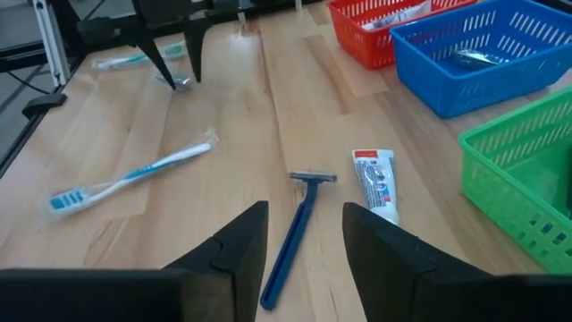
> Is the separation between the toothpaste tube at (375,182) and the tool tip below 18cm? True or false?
true
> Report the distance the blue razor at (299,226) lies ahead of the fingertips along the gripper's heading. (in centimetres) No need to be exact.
10cm
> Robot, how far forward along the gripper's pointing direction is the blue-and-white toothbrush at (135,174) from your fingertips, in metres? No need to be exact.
0.17m
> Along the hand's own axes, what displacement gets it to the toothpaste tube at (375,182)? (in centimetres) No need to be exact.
6cm to the right, 4cm down, 12cm forward
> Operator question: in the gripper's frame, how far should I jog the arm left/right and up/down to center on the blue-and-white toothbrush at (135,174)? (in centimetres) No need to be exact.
16cm to the left, 6cm down
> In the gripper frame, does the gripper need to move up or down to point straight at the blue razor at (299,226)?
down
